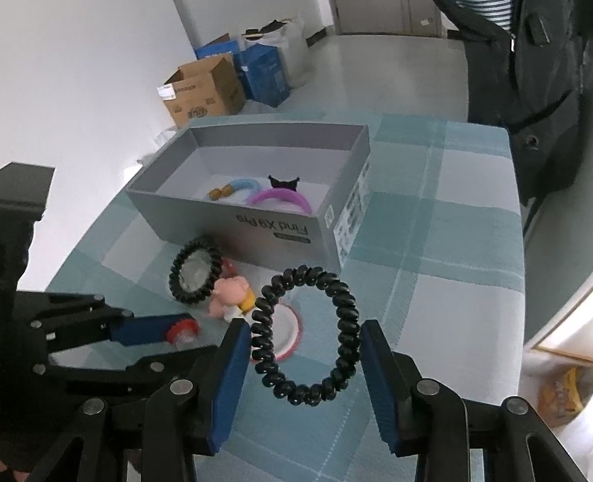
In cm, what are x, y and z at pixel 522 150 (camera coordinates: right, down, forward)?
(25.8, -10.7, 27.5)

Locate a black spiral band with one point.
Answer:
(306,335)

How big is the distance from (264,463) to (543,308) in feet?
1.383

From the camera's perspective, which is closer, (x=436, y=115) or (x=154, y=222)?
(x=154, y=222)

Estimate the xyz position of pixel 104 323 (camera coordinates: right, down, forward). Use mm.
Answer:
(-117, 50, 158)

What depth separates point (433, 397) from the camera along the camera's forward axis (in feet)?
0.225

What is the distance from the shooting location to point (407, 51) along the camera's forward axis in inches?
62.27

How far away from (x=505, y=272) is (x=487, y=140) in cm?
16.1

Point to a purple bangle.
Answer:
(281, 195)

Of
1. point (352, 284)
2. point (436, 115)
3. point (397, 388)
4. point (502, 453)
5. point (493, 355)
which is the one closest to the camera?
point (502, 453)

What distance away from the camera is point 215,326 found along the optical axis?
0.655 feet

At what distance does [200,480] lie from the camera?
130 mm

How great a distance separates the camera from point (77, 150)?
0.844 metres

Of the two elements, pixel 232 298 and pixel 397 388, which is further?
pixel 232 298

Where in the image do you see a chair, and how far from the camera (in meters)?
[523,24], 0.203 meters

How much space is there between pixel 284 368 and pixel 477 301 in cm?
12.3

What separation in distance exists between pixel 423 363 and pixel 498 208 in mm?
137

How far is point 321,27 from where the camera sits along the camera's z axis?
2.024m

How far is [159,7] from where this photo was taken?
0.887m

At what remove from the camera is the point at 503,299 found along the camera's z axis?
0.515 ft
